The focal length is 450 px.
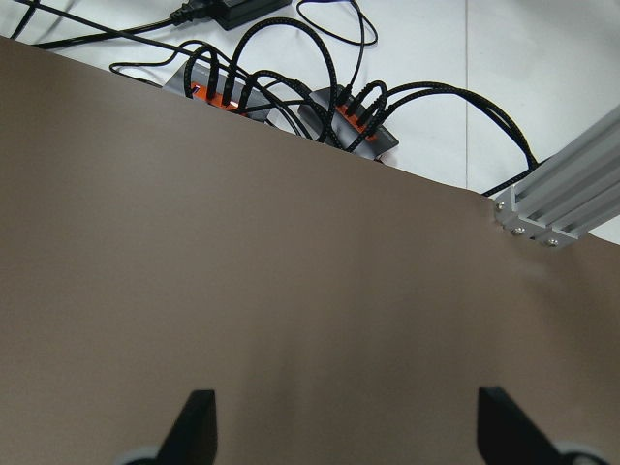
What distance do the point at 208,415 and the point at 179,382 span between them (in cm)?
13.9

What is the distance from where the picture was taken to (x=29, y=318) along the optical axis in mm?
255

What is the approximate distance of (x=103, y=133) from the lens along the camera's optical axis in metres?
0.322

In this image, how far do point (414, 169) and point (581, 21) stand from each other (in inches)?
22.10

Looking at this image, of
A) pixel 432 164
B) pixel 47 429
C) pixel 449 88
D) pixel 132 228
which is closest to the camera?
pixel 47 429

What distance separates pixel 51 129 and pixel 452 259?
313 mm

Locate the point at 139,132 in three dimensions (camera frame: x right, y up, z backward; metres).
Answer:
(-0.126, 0.076, -0.331)

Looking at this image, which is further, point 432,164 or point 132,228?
point 432,164

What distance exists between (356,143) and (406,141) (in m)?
0.127

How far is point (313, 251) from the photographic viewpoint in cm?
33.1

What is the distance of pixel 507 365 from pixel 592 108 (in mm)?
518

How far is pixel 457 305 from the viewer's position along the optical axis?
34.6cm

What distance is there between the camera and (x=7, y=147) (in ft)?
0.974

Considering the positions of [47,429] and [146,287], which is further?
[146,287]

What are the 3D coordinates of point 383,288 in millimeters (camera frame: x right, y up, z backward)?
(54, -39, -334)

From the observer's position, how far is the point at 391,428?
28.6 centimetres

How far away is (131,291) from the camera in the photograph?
279 millimetres

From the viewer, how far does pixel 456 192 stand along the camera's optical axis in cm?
39.6

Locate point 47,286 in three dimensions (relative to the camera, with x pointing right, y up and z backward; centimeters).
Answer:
(-15.5, -3.0, -26.6)

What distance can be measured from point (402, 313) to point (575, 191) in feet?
0.524

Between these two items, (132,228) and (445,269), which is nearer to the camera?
(132,228)

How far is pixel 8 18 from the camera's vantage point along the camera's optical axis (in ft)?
1.345

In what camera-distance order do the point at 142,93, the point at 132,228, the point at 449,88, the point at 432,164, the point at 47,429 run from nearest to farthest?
the point at 47,429
the point at 132,228
the point at 142,93
the point at 449,88
the point at 432,164
